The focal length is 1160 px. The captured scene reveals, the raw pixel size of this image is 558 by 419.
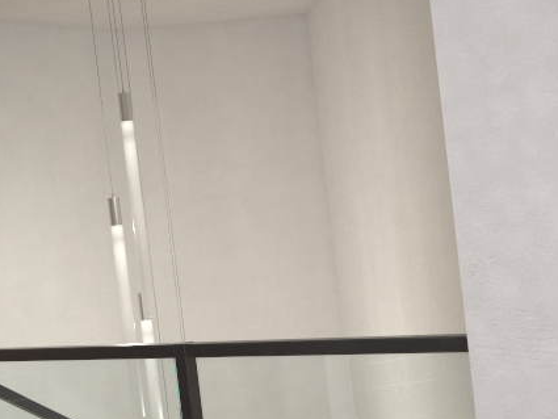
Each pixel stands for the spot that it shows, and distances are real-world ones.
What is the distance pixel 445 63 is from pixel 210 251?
253 inches

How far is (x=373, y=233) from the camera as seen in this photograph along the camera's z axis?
253 inches

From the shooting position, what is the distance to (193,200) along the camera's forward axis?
765cm

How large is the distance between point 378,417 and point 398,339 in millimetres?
278

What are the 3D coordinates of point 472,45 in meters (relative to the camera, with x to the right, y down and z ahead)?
(0.21, -0.18, 1.26)

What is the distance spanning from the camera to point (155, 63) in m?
7.63

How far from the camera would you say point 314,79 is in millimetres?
7711

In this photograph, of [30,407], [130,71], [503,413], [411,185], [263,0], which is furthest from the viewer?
[130,71]

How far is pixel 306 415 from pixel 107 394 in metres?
0.94

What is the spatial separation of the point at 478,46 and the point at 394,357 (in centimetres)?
246

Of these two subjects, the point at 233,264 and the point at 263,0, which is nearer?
the point at 263,0

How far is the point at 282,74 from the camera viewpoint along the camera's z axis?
25.4ft

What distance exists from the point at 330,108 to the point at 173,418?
135 inches

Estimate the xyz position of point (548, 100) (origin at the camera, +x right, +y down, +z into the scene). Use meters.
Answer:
(0.28, -0.11, 1.21)

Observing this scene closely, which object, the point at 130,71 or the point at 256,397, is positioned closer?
the point at 256,397

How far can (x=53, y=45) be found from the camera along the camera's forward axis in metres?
7.14

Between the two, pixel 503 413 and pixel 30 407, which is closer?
pixel 503 413

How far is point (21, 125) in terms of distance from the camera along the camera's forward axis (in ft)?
22.6

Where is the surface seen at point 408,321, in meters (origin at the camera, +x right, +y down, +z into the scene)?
(0.65, 0.56, 5.81)

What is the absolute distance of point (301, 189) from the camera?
7.74 meters

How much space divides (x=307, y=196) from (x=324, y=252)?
39 cm

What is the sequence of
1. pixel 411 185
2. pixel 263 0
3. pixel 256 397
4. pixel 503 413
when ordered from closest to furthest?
pixel 503 413, pixel 256 397, pixel 411 185, pixel 263 0

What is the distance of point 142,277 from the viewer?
5.72m
